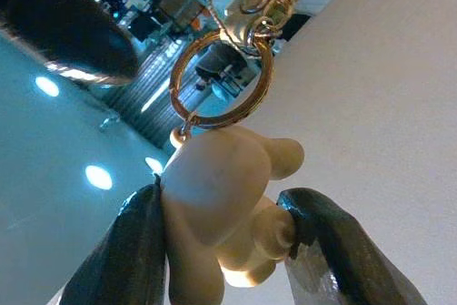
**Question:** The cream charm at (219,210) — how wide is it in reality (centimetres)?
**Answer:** About 3.0 centimetres across.

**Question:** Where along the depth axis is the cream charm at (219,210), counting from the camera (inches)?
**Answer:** It's about 3.3 inches away.

